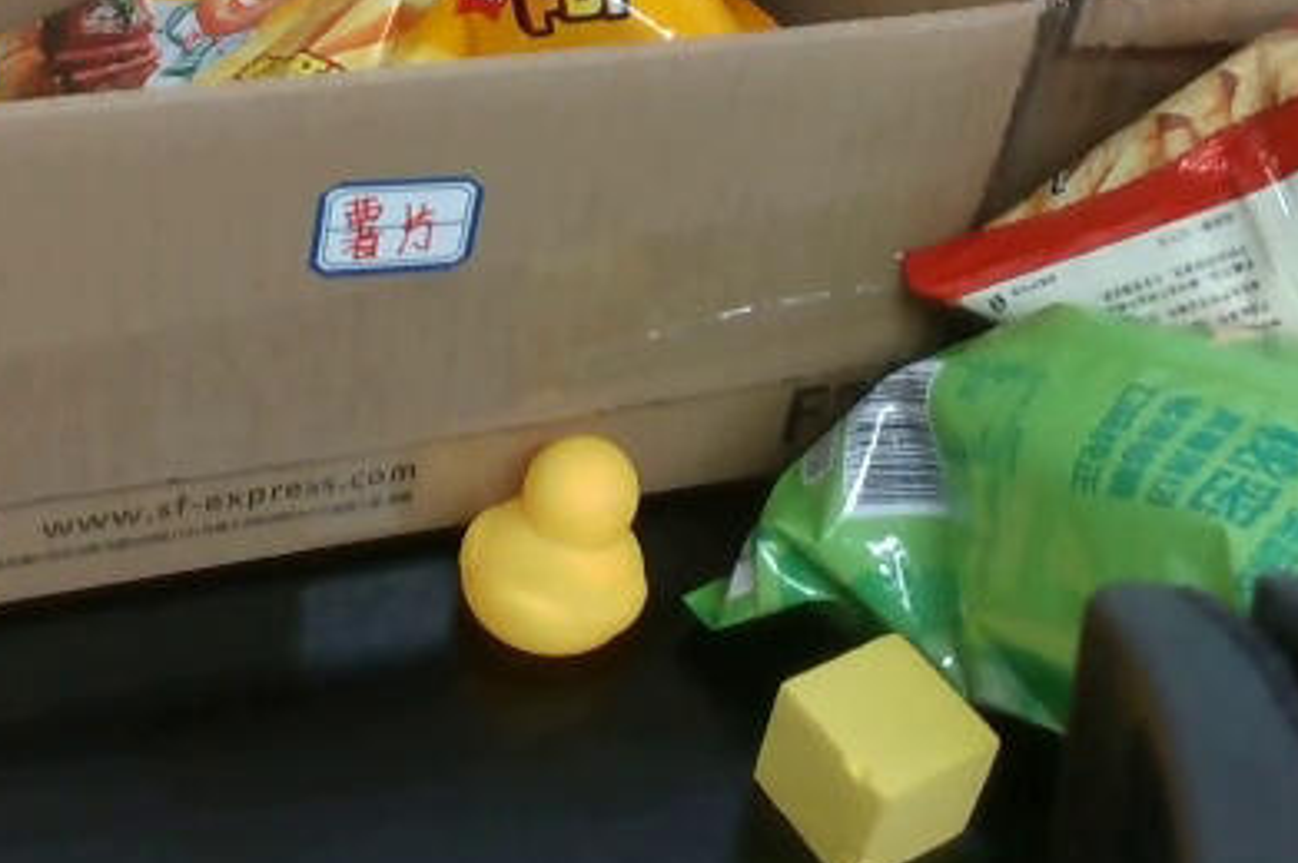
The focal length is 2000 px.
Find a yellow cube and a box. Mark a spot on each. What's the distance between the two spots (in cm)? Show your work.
Yellow cube: pixel (874, 755), depth ≈ 45.4 cm
Box: pixel (41, 350), depth ≈ 44.7 cm
Offset in the image plane ≈ 20.8 cm
Depth offset = 45.4 − 44.7 = 0.7 cm
Total distance = √(offset in the image plane² + depth offset²) = √(20.8² + 0.7²) = 20.8 cm
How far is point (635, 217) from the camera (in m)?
0.48
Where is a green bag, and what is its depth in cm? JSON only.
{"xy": [1080, 449], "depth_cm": 45.0}
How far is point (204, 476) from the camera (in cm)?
49.1
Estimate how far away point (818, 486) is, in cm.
51.0
